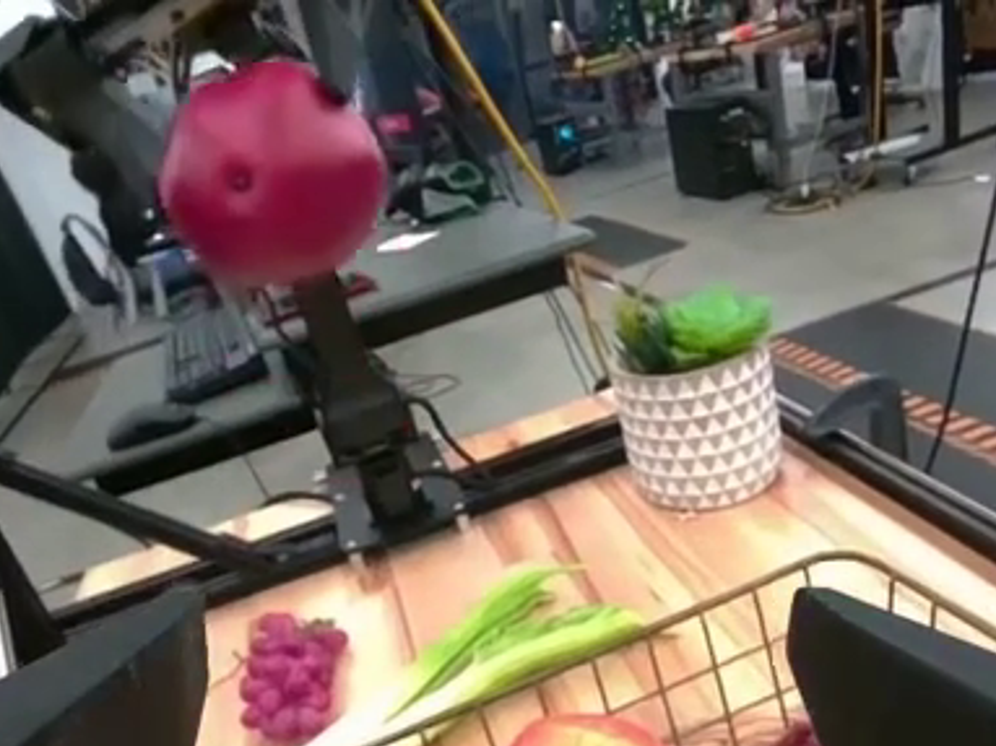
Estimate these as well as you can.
Q1. Give the depth of the dark red apple located at 274,170 relative to the camera. In cm, please.
A1. 29.2cm.

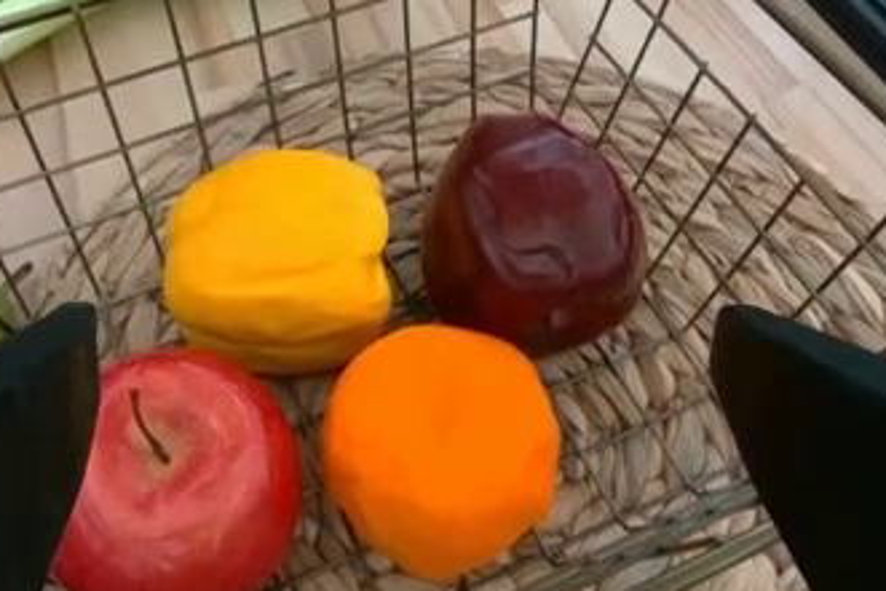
Q2. Give the depth of the yellow pepper located at 277,287 relative to the camera. In cm, please.
A2. 28.1cm.

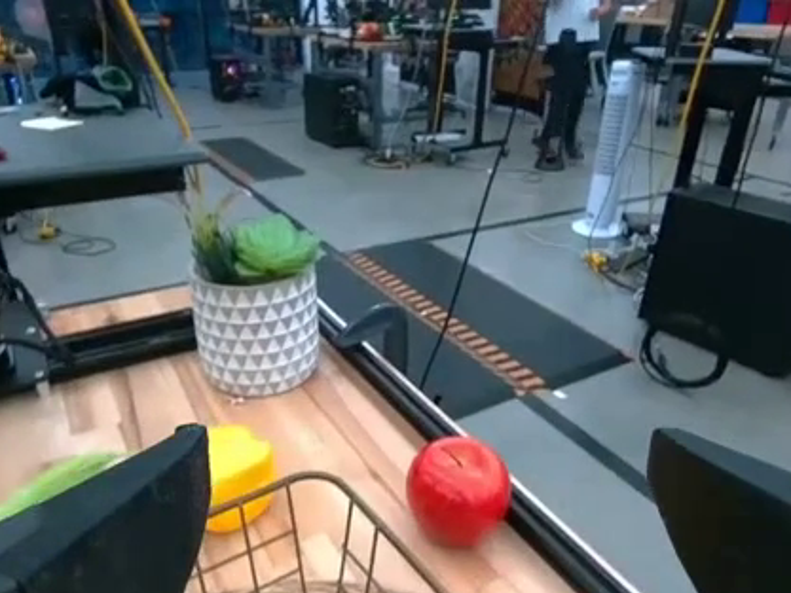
Q3. Give the depth of the dark red apple located at 459,485 relative to the camera. In cm, please.
A3. 45.0cm.

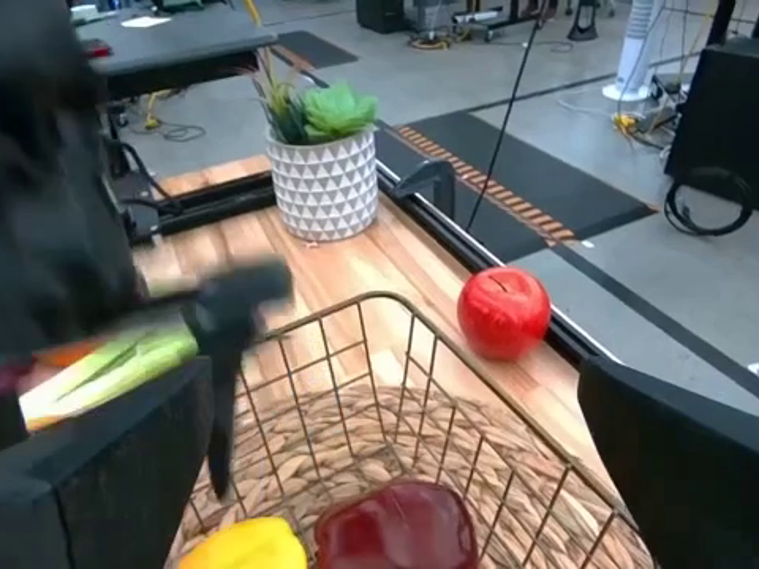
Q4. Give the depth of the yellow fruit located at 256,544 relative to the camera. In cm, please.
A4. 27.4cm.

